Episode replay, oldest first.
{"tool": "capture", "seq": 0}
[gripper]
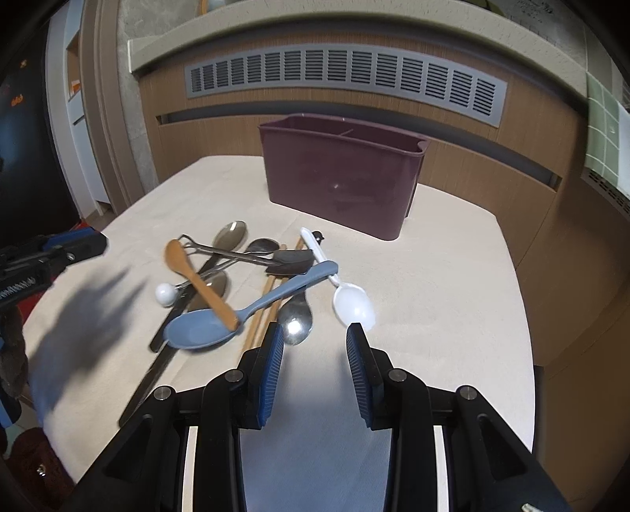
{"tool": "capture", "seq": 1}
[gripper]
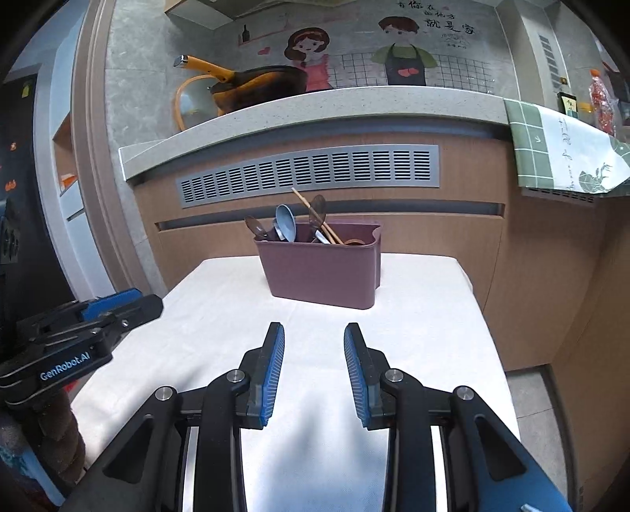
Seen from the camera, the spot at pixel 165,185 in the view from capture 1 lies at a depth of 53.4 cm.
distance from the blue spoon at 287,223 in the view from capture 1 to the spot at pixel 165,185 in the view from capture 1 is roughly 39.8 cm
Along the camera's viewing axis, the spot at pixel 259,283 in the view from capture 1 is 45.6 cm out.
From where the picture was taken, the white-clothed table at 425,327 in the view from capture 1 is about 29.6 cm away.
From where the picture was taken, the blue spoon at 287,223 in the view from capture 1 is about 40.8 cm away.
